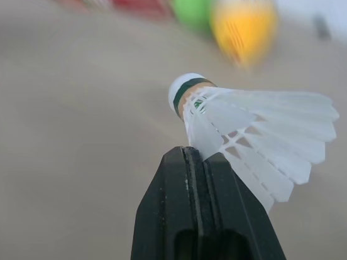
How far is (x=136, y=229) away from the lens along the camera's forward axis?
0.059 metres

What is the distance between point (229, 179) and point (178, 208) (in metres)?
0.018

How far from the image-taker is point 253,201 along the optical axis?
6.6cm

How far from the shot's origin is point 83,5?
33.4cm

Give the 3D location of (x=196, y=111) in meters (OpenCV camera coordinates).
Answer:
(0.011, -0.009, 0.118)

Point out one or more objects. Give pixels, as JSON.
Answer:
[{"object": "white shuttlecock", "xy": [250, 125]}]

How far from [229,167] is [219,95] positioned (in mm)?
57

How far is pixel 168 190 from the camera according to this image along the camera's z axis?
64 millimetres

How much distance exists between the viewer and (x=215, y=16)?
27.2 centimetres

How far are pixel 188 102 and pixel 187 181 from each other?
0.067 meters

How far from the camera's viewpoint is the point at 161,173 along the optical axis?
0.236 feet

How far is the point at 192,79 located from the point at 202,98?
1.27 inches

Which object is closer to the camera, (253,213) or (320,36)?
(253,213)

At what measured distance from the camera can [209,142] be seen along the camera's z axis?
9.6cm

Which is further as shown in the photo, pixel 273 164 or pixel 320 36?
pixel 320 36

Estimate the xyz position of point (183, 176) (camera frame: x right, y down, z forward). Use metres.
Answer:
(0.003, 0.013, 0.069)

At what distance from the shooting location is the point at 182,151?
0.081 metres

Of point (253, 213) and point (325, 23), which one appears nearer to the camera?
point (253, 213)
